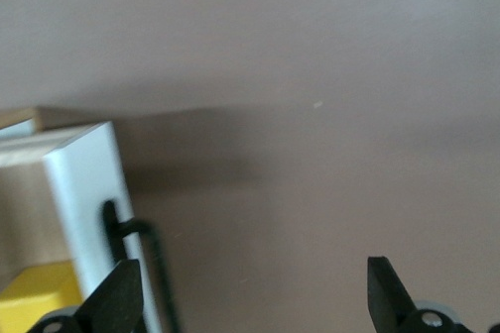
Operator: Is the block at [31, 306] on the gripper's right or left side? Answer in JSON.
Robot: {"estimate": "left"}
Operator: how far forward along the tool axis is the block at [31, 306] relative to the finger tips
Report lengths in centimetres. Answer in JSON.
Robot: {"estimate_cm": 11.1}
